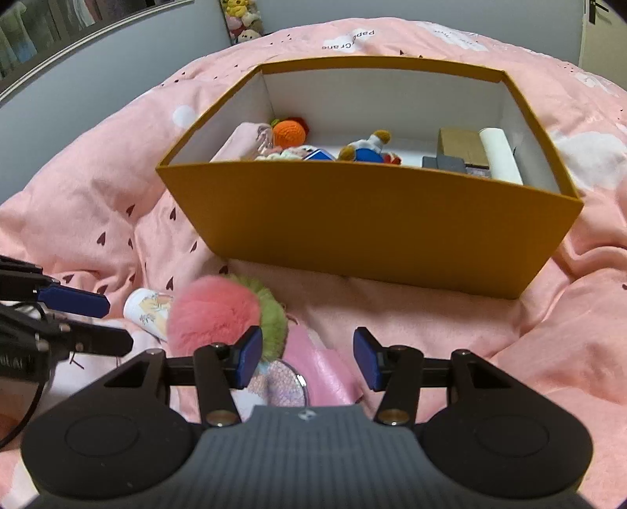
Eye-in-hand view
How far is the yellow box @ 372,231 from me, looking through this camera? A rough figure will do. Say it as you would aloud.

nineteen centimetres

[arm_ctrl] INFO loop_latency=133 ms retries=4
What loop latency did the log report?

133 ms

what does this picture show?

A wrist-camera view of a black gripper over a pink bed with a few small items and an open box of odds and ends.

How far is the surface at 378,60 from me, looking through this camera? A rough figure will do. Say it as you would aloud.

twenty-six centimetres

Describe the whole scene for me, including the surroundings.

A mustard-coloured open box with a white interior sits on rumpled pink bedding, holding a small plush toy, an orange fuzzy item, a white cylinder and other small things. In front of it are a pink fluffy ball, something green and a shiny pink item, with black gripper parts in the foreground. Behind the bed are grey-blue walls and part of a door.

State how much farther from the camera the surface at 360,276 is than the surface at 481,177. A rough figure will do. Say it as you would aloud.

eleven centimetres

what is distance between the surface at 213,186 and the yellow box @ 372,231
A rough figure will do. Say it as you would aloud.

eleven centimetres

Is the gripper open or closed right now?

The gripper is open.

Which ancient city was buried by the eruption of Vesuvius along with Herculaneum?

Pompeii

